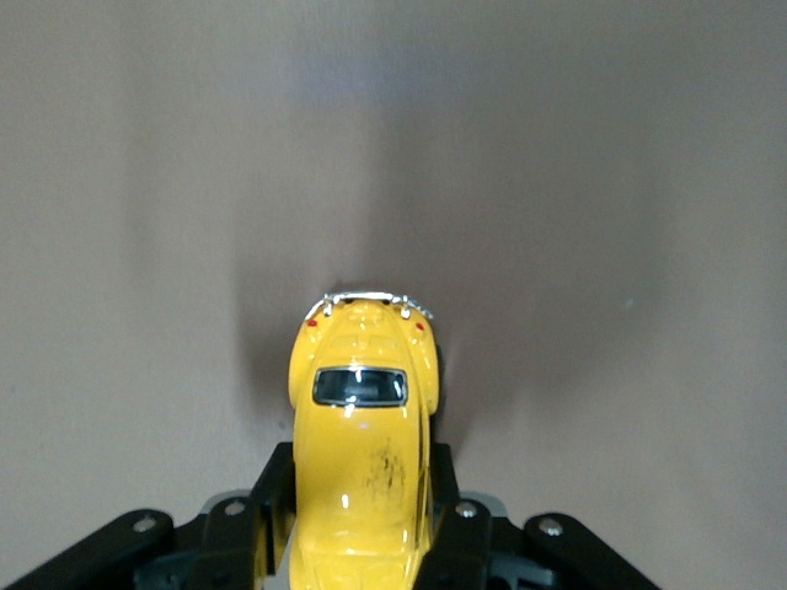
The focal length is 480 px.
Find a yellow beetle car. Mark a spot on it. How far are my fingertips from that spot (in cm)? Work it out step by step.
Where the fingertips would meet: at (365, 470), depth ≈ 16.4 cm
Yellow beetle car: at (364, 371), depth ≈ 13.2 cm
Forward = object depth − fingertip depth = 13.2 − 16.4 = -3.2 cm
Right of the fingertips ≈ 0.2 cm
Down from the fingertips ≈ -3.9 cm
Straight-line distance = √(forward² + right² + down²) = √((-3.2)² + 0.2² + (-3.9)²) = 5.0 cm
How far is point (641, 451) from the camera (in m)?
0.166
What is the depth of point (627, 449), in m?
0.166
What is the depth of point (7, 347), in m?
0.165
